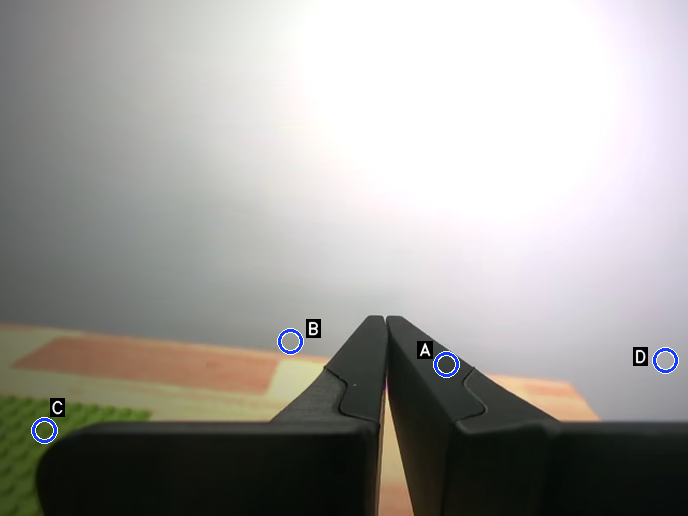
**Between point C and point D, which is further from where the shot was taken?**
Point D is the more distant one.

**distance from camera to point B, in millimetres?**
Maybe 1103 millimeters.

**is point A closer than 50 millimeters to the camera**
No.

